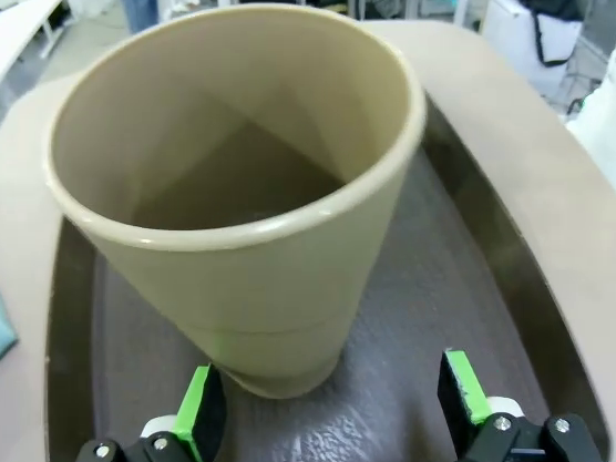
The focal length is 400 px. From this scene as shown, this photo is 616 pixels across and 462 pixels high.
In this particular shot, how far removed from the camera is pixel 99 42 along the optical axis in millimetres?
2505

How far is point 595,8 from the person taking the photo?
2280 millimetres

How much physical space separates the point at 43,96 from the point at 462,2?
6.710ft

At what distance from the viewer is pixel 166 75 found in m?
0.111

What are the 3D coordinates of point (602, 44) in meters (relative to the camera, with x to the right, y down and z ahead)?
(2.291, -1.453, 2.289)

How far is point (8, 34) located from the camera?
1.951 feet

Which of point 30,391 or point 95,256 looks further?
point 95,256

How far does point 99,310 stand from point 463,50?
45.2 centimetres

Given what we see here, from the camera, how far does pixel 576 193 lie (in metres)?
0.284

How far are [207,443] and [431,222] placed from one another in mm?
205

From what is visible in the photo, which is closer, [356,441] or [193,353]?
[356,441]

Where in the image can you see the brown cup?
[235,207]

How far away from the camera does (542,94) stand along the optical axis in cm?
189.6

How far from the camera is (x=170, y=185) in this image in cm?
12.8

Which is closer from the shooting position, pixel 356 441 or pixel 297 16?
pixel 297 16

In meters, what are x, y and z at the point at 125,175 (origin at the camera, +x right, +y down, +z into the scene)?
(-0.055, -0.017, 0.112)

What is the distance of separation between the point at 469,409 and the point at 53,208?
31.4 centimetres

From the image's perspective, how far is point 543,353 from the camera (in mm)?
198
